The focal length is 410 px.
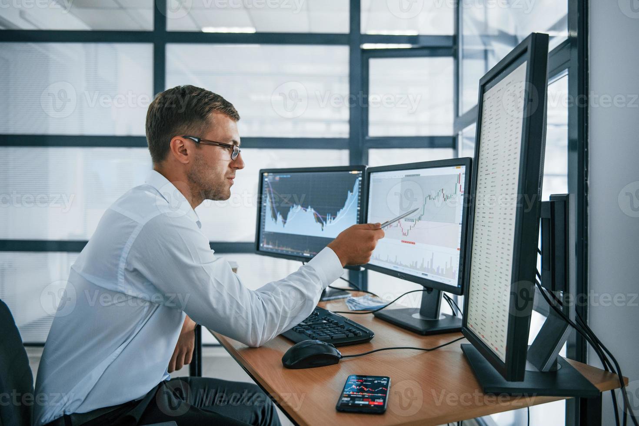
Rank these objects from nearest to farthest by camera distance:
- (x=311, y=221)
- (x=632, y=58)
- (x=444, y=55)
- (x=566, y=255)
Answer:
(x=566, y=255), (x=632, y=58), (x=311, y=221), (x=444, y=55)

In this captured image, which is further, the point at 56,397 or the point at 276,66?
the point at 276,66

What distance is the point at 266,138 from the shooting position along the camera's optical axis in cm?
308

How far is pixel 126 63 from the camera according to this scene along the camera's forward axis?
10.1 feet

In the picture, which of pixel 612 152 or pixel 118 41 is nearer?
pixel 612 152

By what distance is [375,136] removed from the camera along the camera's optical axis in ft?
10.1

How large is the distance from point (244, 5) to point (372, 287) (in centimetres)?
228

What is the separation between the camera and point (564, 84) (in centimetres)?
156

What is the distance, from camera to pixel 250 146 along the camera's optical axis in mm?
3084

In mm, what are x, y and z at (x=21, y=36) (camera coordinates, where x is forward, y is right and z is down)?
(3064, -2202, -1306)

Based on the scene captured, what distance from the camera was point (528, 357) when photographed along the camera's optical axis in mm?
952

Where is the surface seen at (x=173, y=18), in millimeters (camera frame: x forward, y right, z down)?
(3053, -1074, -1429)

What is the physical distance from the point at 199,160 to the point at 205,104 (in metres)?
0.18

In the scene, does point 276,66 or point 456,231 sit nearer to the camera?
point 456,231

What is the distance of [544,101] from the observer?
708mm

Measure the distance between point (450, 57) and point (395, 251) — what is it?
215cm

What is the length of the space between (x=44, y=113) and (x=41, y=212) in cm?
74

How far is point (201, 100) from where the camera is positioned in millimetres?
1335

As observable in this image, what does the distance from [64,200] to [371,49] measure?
256 centimetres

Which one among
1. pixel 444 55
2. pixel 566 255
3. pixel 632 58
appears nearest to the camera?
pixel 566 255

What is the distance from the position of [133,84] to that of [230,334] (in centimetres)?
265

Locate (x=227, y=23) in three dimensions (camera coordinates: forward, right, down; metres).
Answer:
(3.06, -0.68, -1.40)

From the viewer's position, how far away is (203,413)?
1103 mm
